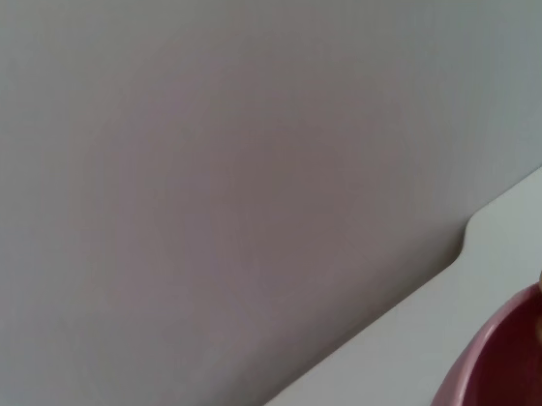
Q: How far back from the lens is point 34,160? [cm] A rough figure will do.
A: 23 centimeters
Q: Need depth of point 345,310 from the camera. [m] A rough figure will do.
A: 0.39 meters
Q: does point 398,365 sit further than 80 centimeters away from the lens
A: no
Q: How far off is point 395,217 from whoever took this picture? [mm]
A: 390 millimeters
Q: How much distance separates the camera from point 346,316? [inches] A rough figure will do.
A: 16 inches
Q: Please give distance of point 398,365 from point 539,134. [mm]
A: 232 millimeters
